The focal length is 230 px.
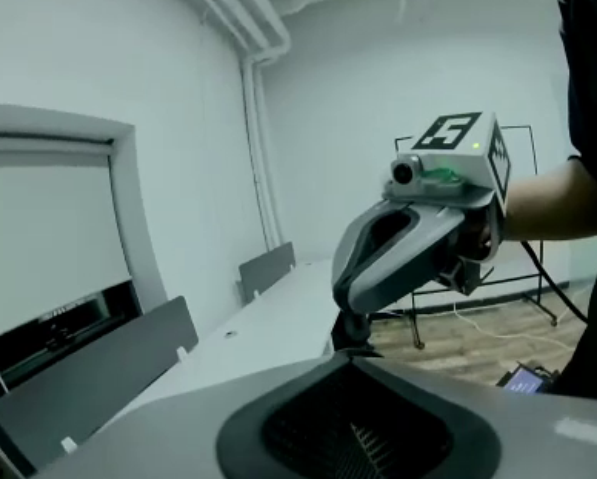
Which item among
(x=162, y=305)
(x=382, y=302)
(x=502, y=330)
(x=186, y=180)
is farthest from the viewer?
(x=502, y=330)

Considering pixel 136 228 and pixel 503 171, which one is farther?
pixel 136 228

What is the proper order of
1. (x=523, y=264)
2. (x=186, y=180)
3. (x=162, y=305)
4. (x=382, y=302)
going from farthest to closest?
(x=523, y=264) > (x=186, y=180) > (x=162, y=305) > (x=382, y=302)

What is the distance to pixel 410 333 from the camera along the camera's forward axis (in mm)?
1877

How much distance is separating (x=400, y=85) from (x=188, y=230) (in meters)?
2.082

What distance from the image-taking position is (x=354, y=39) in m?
1.799

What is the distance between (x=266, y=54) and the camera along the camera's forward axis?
177.0 cm

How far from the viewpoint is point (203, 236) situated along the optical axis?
1303mm

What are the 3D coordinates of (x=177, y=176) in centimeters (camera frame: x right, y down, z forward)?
(-63.7, -32.5, 117.0)

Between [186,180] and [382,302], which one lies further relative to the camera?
[186,180]

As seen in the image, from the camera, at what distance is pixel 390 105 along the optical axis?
181.5 cm

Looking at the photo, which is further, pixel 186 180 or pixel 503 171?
pixel 186 180

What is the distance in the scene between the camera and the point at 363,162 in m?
1.961

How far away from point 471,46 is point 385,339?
3.004m

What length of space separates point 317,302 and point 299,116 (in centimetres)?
171.2

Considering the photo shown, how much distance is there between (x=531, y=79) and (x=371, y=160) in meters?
1.945

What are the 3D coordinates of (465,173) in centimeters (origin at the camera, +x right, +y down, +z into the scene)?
(12.8, -5.4, 14.7)

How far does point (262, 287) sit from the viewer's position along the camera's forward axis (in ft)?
5.231

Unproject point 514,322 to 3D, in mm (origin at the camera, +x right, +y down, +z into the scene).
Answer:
(1857, 748, 1415)

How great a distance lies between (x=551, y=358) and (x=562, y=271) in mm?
1255

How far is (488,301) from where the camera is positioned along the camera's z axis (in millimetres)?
1794

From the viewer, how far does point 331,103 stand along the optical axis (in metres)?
1.959

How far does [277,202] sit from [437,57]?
2073 millimetres
